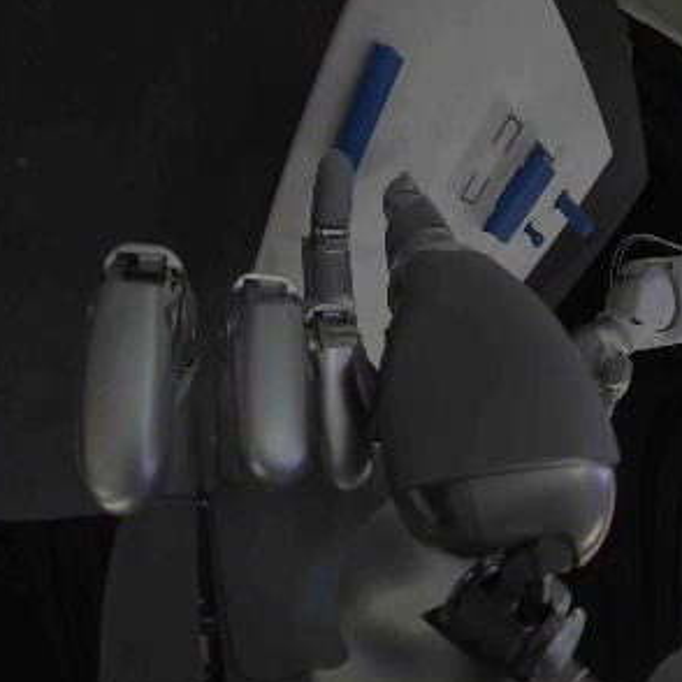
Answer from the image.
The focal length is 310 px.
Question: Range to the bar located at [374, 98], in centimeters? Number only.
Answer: 10.8

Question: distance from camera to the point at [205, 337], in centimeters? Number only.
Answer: 19.5

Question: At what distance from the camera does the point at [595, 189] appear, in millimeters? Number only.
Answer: 304

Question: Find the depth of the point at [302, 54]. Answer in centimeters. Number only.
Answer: 10.0

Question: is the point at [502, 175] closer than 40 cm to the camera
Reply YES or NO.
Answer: YES

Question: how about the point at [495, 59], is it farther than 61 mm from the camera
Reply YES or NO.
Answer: YES

